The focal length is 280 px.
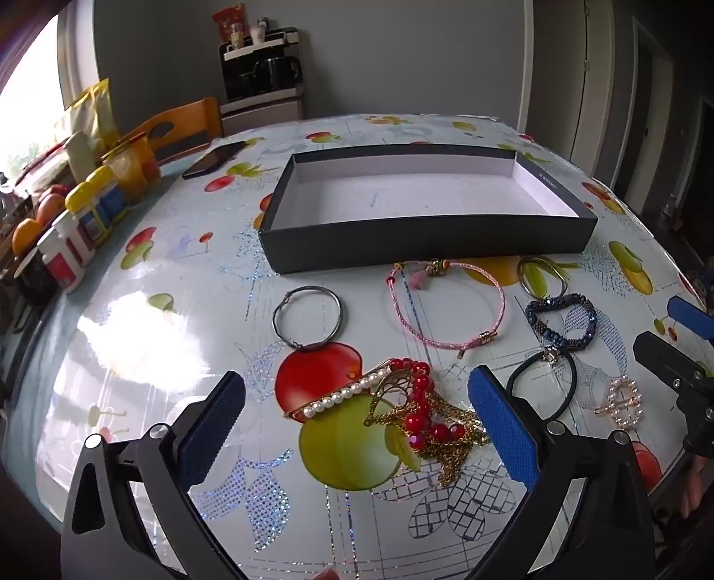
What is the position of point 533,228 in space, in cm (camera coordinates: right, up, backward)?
(14.0, 5.4, -18.3)

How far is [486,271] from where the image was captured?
18.4 centimetres

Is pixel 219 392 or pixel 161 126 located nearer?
pixel 219 392

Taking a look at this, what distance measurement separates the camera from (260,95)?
0.85 meters

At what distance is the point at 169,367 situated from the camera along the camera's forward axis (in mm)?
154

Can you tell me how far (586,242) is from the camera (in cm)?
19.4

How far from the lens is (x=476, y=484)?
0.10 m

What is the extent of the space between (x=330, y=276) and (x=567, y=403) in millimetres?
183

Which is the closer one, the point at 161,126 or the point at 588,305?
the point at 588,305

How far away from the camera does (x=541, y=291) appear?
178 mm

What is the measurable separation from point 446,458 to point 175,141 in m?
0.93

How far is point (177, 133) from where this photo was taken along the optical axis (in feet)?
1.89

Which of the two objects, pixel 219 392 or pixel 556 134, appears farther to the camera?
pixel 556 134

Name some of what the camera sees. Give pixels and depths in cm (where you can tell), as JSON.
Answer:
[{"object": "wooden chair", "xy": [183, 125], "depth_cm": 56.7}, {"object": "pearl bar clip", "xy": [339, 397], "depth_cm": 13.6}, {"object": "black phone", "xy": [214, 159], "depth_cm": 43.9}, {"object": "dark hoop", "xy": [308, 317]}, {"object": "shallow dark box", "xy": [429, 250], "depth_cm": 19.8}, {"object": "gold bangle", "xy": [542, 277]}]

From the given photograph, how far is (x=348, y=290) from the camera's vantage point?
192 mm

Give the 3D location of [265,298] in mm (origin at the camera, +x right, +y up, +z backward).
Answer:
(-67, -2, -192)

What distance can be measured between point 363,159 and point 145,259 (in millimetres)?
284

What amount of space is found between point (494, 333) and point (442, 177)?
225mm
